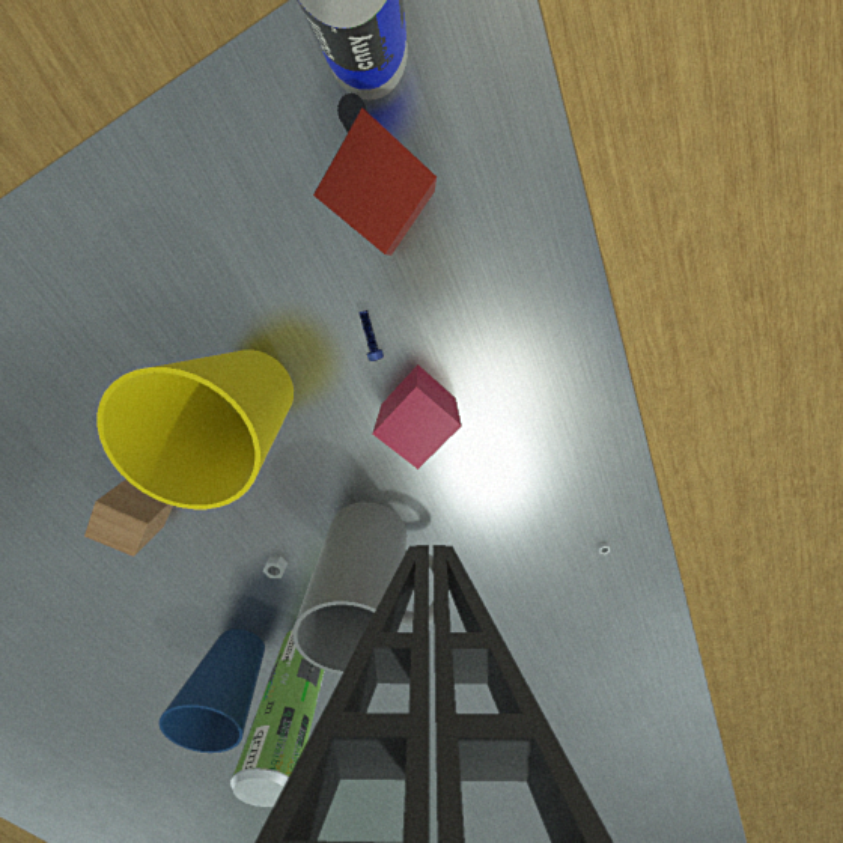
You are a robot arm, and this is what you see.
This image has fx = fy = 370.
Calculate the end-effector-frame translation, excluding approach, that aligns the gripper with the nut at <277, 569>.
15.4cm left and 22.4cm down
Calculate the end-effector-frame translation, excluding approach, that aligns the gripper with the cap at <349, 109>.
4.7cm left and 14.9cm up
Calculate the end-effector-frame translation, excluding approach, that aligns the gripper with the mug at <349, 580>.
5.5cm left and 14.1cm down
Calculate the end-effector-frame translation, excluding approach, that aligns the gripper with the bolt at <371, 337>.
4.4cm left and 1.4cm up
